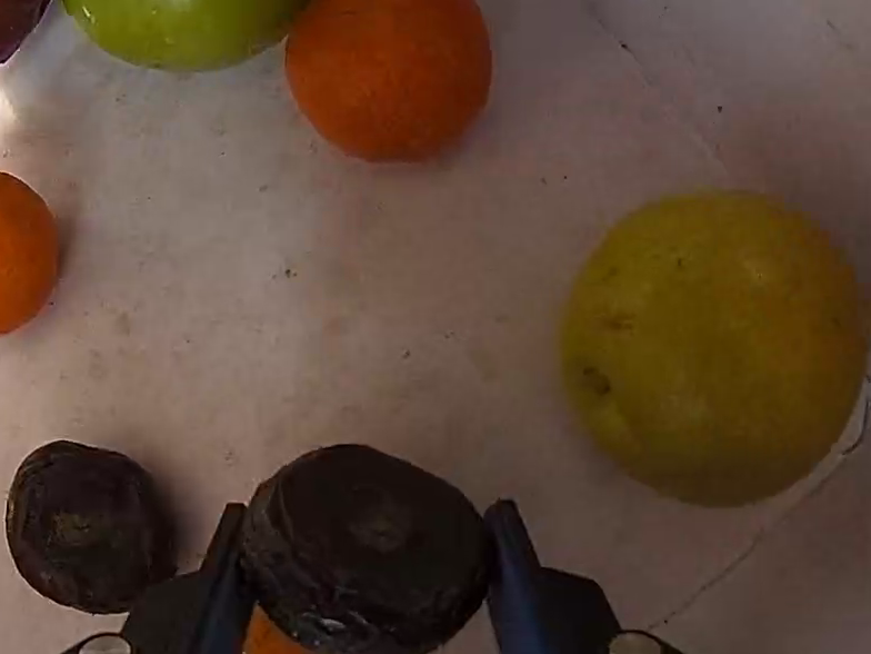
The nearer to the camera, of the yellow fruit seen at (718, 319) and the orange seen at (390, 52), is the yellow fruit.
The dark wrinkled fruit seen at (360, 550) has a width of 1.5 inches.
The distance between the camera and the dark wrinkled fruit seen at (360, 550) comes out to 3.8 inches.
